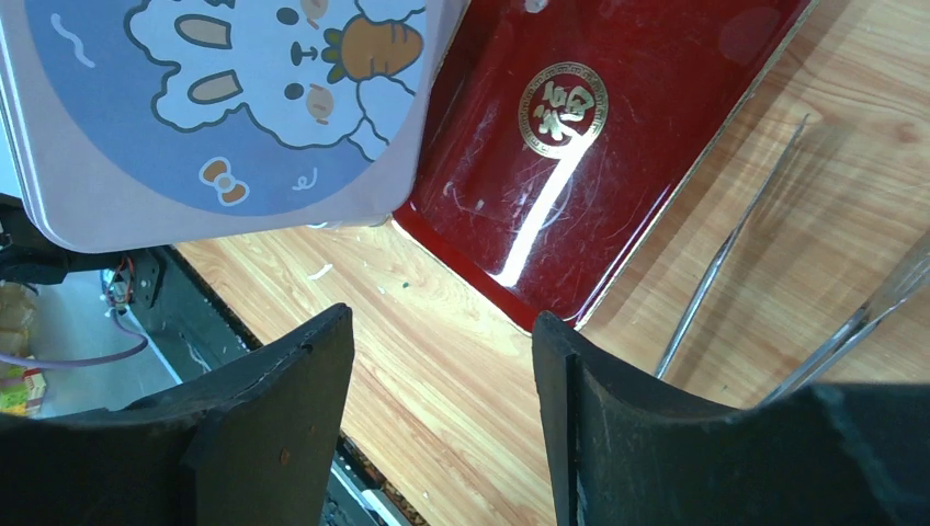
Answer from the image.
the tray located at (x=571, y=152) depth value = 27.8 cm
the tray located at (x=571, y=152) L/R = Right
